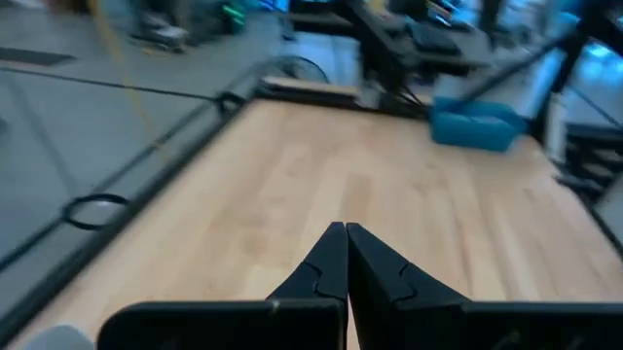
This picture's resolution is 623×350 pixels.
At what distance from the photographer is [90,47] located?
4.10m

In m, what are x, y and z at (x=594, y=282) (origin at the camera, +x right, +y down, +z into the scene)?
(0.379, 0.141, 0.422)

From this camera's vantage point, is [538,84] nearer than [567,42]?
No

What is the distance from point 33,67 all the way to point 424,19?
14.568ft

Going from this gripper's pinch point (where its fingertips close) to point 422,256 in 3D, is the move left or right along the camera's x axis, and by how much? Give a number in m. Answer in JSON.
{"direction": "right", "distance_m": 0.145}

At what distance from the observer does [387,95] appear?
0.85 metres

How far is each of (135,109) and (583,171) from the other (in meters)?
3.10

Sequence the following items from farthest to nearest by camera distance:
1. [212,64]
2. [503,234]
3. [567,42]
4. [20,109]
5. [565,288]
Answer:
[212,64] → [20,109] → [567,42] → [503,234] → [565,288]

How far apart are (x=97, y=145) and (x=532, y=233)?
2.68 metres

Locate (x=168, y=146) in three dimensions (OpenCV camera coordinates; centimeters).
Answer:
(-108.4, -23.9, 234.3)

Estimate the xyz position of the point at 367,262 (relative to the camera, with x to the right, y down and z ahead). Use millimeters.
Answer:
(13, 20, 76)

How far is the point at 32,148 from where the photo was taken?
7.319ft

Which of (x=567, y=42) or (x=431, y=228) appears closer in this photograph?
(x=431, y=228)

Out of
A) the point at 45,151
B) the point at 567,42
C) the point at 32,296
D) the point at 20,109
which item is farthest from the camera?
the point at 20,109

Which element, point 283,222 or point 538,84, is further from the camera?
point 538,84

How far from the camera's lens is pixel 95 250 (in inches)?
16.89

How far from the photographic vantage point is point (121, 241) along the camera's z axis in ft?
1.47

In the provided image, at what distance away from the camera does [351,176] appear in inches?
23.44

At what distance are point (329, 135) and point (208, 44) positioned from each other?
4.38 meters

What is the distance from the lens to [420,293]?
2.38 inches

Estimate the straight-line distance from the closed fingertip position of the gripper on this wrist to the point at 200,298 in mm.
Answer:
336

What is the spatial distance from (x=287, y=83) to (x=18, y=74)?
3893mm

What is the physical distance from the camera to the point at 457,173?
619mm

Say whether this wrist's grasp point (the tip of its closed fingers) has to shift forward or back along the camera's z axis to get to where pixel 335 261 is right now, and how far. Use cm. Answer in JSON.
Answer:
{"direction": "back", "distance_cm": 3.4}

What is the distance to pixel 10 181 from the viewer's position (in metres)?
1.94

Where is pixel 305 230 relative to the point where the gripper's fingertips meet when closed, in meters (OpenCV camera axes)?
(-0.024, 0.061, 0.370)

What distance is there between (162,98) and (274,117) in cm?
266.0
